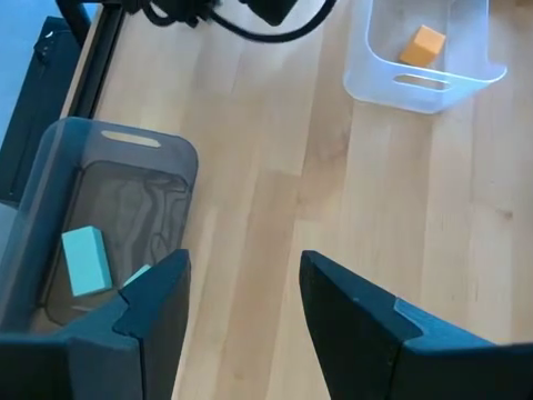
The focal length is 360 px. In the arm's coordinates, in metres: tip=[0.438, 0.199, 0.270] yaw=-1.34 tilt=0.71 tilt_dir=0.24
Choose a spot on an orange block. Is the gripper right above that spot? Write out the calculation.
Orange block: pixel (422, 46)
Where the gripper would land: (226, 316)
Error right in the image ≈ 0.228 m
Error up in the image ≈ 0.294 m
Image right, in the arm's axes = (cos(yaw), sin(yaw)) = (cos(-1.34), sin(-1.34)) = (0.229, -0.973)
Image up, in the arm's axes = (-sin(yaw), cos(yaw)) = (0.973, 0.229)
Move = error right · image right + error up · image up = 0.228 · (0.229, -0.973) + 0.294 · (0.973, 0.229) = (0.338, -0.155) m
Target = tip + move = (0.438, 0.199) + (0.338, -0.155) = (0.776, 0.044) m
Length of the move = √(0.338² + (-0.155)²) = 0.372 m
Lined up (within 0.02 m)? 0.372 ≥ 0.02, so no
